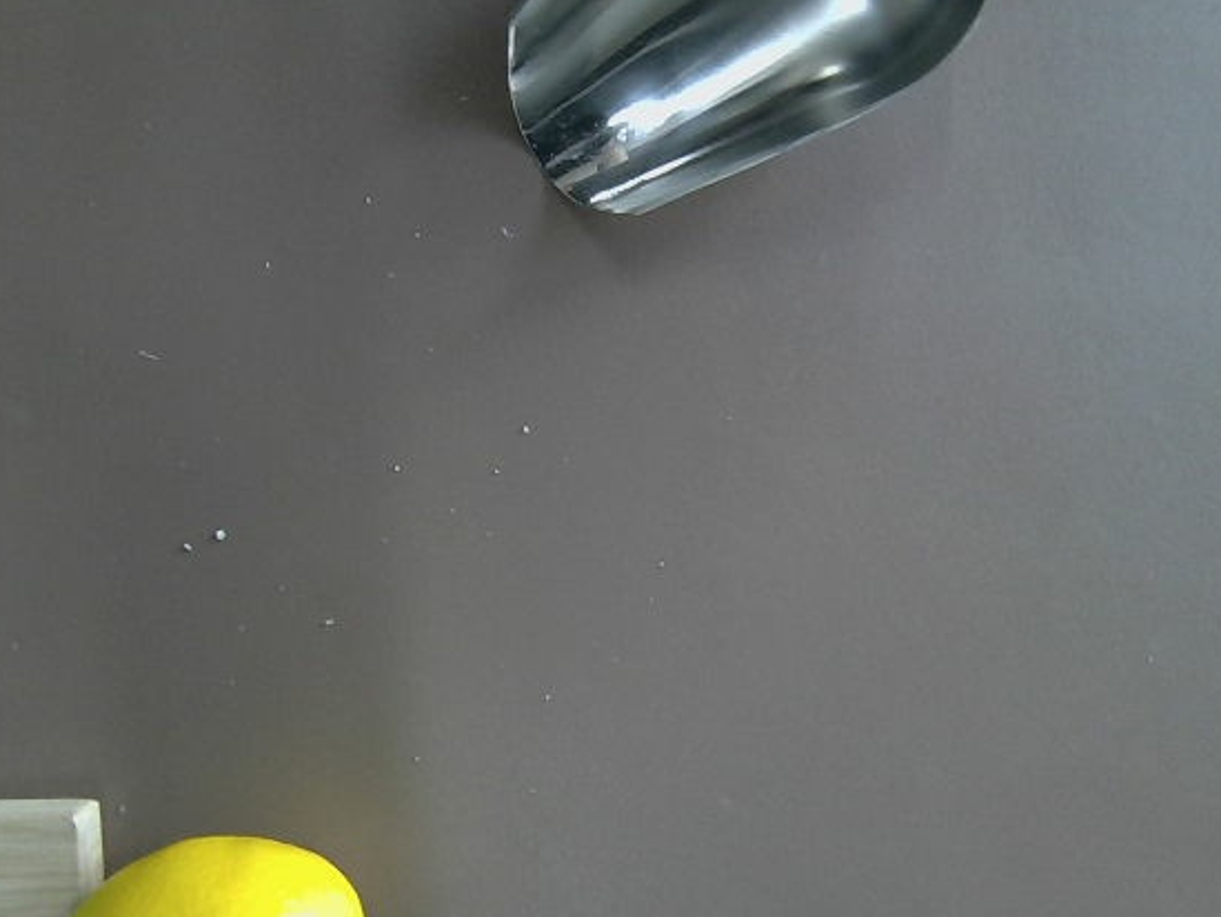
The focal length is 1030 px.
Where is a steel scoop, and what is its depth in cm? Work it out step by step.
Pixel: (753, 52)
Edges: (507, 77), (920, 77)
Span in pixels = 920 - 507 = 413 px
Real span: about 12.2 cm
Depth = focal length * real span / span in pixels = 1030 * 12.2 / 413 = 30.4 cm
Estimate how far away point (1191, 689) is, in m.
0.34
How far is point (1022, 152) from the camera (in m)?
0.33
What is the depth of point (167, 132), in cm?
32.5
